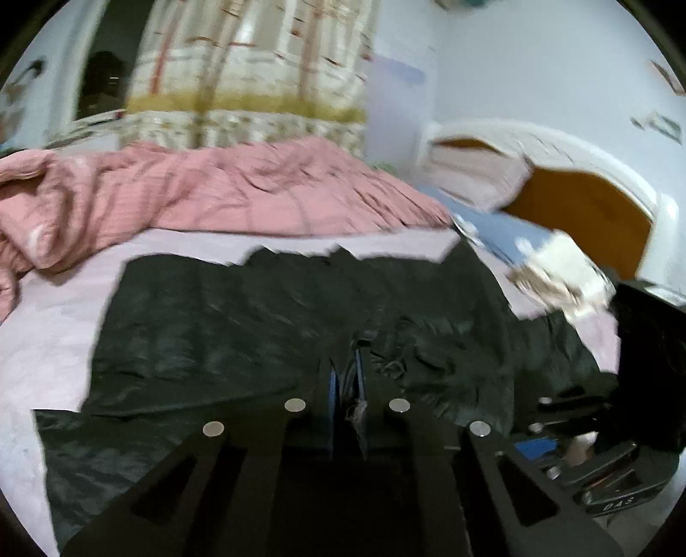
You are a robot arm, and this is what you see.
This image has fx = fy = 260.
The pink quilt at pixel 206,193 vs the black jacket at pixel 240,326: how much deeper into the scene is the first? Round it. -> 11 inches
camera to pixel 176,201 distance pls
Round it. -> 20 inches
Give me the depth of pixel 248,354. Round it. -> 9 inches
How much greater is the camera distance to pixel 235,110 than to pixel 191,218? Round it. -> 16 inches
Checking: how far is pixel 227,239 from my camera right now? Round it. -> 19 inches
I'm checking: pixel 163,214 further than 50 inches from the camera? Reply YES or NO. -> NO
What is the distance between the camera and pixel 236,202? Round it. -> 21 inches
